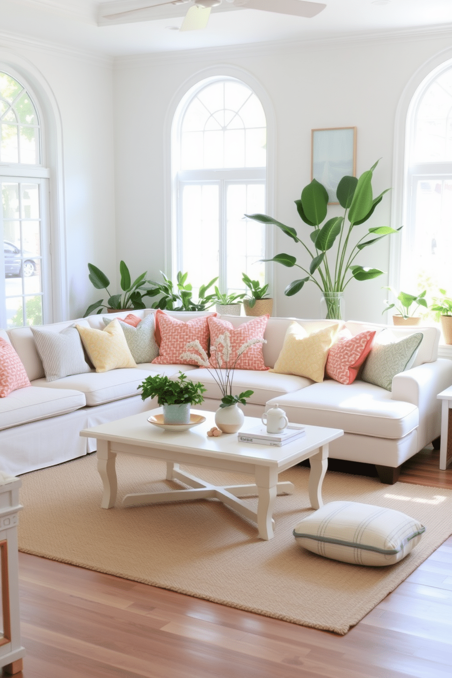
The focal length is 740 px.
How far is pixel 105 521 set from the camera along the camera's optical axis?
375 cm

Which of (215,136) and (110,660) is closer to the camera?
(110,660)

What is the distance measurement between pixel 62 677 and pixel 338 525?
4.46 feet

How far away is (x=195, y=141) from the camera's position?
7062mm

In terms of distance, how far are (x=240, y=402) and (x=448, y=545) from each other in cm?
121

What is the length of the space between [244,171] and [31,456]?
350cm

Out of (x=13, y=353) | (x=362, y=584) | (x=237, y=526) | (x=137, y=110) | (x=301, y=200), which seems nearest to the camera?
(x=362, y=584)

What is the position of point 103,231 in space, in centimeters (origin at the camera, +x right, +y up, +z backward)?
(-120, 105, -730)

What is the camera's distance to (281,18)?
18.4 ft

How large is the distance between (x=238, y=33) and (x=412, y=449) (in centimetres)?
369

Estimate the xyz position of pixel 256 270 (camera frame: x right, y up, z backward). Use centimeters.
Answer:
(28, 63, -684)

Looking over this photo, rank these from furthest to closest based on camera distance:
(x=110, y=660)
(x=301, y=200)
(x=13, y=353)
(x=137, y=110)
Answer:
(x=137, y=110) → (x=301, y=200) → (x=13, y=353) → (x=110, y=660)

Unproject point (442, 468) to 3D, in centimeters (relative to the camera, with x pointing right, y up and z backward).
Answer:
(136, -82, -468)

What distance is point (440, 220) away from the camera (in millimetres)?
6055

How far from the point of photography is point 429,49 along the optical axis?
19.1 ft

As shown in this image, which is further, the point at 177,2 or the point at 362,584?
the point at 177,2

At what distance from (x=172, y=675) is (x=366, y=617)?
804 millimetres

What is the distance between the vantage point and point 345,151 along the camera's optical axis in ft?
20.4

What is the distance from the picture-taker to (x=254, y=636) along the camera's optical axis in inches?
105

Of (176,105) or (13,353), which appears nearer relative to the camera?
(13,353)

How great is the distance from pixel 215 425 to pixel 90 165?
12.9 ft

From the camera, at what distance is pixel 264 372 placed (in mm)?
5367

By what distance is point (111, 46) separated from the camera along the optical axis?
6.62 m
